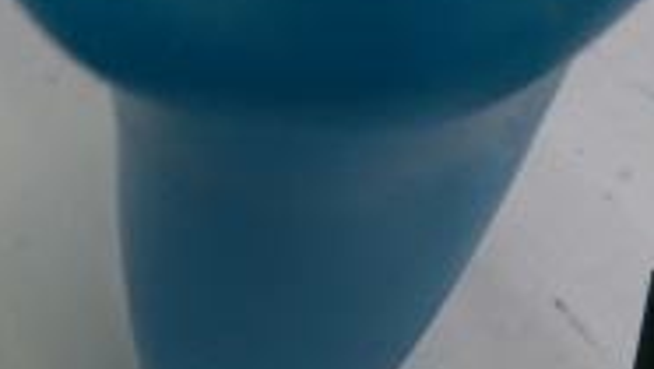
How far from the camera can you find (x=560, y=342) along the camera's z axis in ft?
0.612

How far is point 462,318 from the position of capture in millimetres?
187

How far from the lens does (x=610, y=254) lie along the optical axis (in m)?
0.200

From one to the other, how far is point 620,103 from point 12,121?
166 millimetres

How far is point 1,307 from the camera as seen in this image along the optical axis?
0.581 feet

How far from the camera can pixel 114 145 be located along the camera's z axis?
0.204 m

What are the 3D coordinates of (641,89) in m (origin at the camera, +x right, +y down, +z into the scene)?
(0.084, -0.025, 0.227)

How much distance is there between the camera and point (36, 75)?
21.4 cm

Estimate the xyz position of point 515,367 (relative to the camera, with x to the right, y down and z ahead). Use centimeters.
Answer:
(4.3, 4.3, 18.2)

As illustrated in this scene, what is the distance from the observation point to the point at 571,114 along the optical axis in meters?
0.221

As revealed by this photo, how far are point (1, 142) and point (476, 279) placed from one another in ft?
0.427

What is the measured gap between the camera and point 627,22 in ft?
0.784

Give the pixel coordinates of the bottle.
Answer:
(304, 272)
